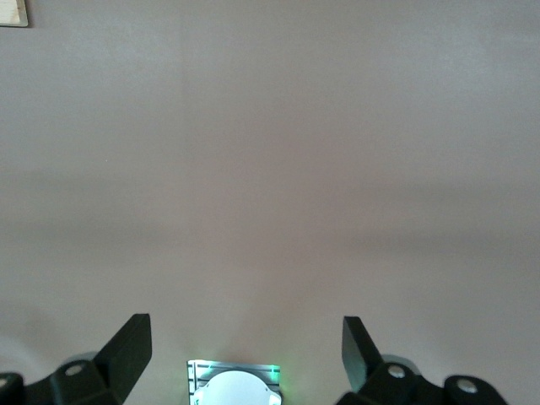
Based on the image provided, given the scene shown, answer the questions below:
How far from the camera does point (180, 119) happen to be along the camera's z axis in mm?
534

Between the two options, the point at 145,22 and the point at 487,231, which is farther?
the point at 487,231

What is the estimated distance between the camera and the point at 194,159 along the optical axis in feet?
1.817

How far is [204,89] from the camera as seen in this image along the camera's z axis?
51.9 centimetres

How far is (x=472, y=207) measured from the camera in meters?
0.558

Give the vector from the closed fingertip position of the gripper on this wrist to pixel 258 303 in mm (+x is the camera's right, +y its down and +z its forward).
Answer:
(-16, 134, 471)

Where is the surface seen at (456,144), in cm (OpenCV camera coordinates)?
(29.9, -9.6, 52.7)

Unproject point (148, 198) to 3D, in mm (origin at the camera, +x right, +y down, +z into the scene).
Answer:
(-219, -9, 579)

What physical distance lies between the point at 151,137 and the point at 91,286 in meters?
0.329

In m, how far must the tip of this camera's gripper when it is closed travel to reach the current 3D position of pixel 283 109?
0.417

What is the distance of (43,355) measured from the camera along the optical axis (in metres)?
0.700

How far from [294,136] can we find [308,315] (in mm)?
346

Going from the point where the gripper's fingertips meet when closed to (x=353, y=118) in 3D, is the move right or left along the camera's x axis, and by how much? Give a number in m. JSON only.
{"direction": "right", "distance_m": 0.142}

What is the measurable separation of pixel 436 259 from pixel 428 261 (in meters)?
0.016

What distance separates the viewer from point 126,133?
546 mm

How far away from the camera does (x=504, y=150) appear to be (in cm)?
52.6

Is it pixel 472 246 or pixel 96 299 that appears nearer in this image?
pixel 472 246

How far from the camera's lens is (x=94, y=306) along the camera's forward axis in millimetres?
655

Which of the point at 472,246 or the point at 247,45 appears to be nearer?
the point at 247,45

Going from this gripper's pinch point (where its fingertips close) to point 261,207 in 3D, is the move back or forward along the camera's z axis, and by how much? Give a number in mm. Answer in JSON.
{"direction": "forward", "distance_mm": 411}

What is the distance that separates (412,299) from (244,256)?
12.93 inches

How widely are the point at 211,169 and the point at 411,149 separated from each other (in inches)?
13.13

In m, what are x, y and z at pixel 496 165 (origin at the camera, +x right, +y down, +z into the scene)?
(0.370, -0.063, 0.534)

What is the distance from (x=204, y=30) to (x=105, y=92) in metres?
0.190

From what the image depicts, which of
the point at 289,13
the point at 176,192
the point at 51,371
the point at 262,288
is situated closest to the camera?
the point at 289,13

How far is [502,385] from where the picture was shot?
0.669m

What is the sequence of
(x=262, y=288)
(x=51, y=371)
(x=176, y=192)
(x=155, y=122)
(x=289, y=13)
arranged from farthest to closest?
(x=51, y=371), (x=262, y=288), (x=176, y=192), (x=155, y=122), (x=289, y=13)
